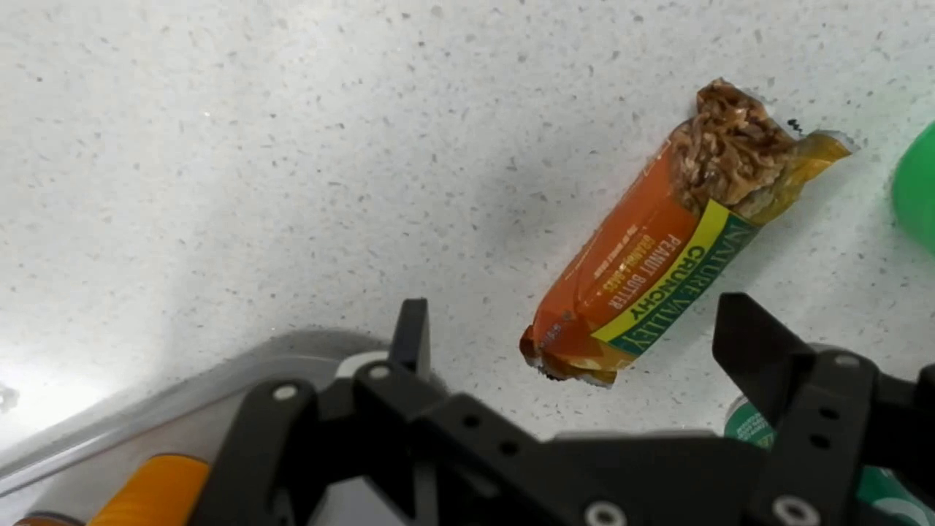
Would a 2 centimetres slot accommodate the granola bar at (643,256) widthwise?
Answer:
no
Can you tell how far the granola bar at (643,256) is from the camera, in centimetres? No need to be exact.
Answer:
18 centimetres
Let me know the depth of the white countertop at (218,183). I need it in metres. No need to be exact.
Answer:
0.21 metres
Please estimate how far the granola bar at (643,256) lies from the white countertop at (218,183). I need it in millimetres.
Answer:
162 millimetres
